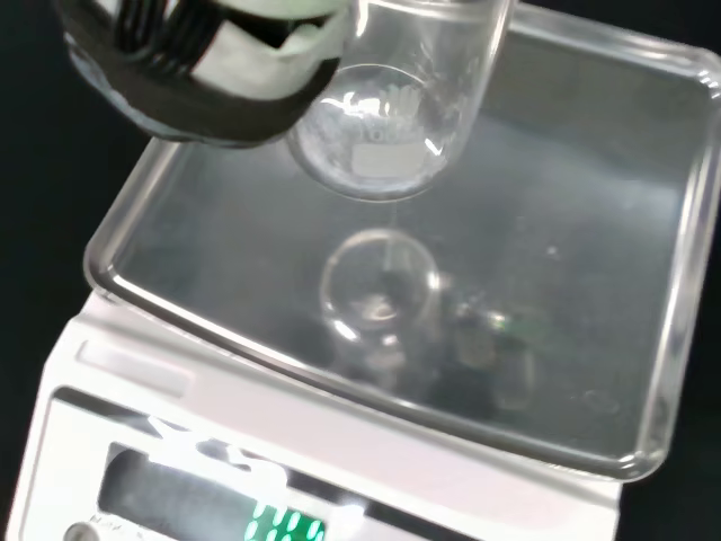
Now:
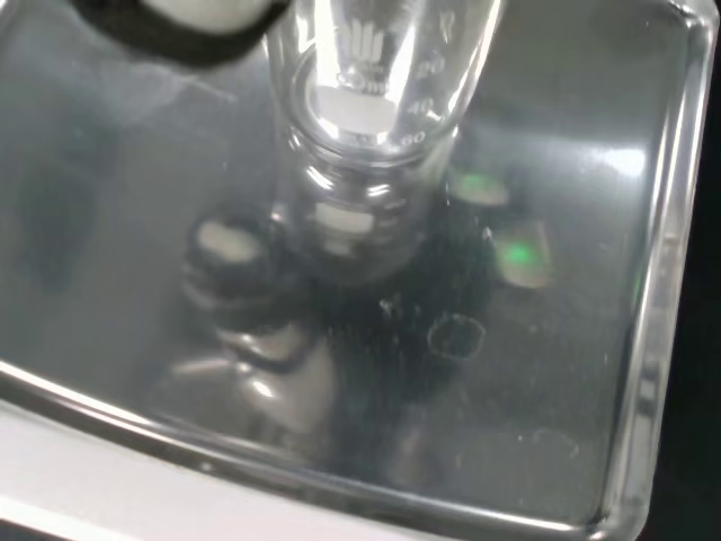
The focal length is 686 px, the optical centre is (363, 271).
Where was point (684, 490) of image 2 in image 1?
[698, 440]
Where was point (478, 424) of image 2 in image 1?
[542, 387]
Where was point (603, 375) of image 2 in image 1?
[638, 356]
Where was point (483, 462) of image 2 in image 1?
[546, 414]
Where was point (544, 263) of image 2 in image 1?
[594, 274]
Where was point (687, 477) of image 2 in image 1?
[701, 431]
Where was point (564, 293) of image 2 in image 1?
[610, 297]
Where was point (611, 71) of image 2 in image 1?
[649, 133]
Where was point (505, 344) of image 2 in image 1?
[563, 332]
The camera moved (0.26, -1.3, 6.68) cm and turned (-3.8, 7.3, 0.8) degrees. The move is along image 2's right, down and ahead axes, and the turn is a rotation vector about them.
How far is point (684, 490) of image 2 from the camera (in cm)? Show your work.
Same point in image 1: (698, 440)
Lens distortion: small
Without the rotation = (698, 440) rotated by (3.8, -7.3, -0.8) degrees = (594, 381)
Parallax in y = 381 - 490 = -109 px
Pixels from centre = 381 - 271 = 110 px
Depth = (focal length * move down - pixels from centre * move ahead) / parallax = (686 * (-1.3) - 110 * 6.68) / (-109) = (-891.8 - 734.8) / (-109) = -1626.6 / (-109) = 14.9 cm
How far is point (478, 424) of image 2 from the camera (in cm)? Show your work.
Same point in image 1: (542, 387)
Lens distortion: small
Without the rotation = (542, 387) rotated by (3.8, -7.3, -0.8) degrees = (451, 337)
Parallax in y = 337 - 424 = -87 px
Pixels from centre = 337 - 271 = 66 px
Depth = (focal length * move down - pixels from centre * move ahead) / parallax = (686 * (-1.3) - 66 * 6.68) / (-87) = (-891.8 - 440.88) / (-87) = -1332.68 / (-87) = 15.3 cm
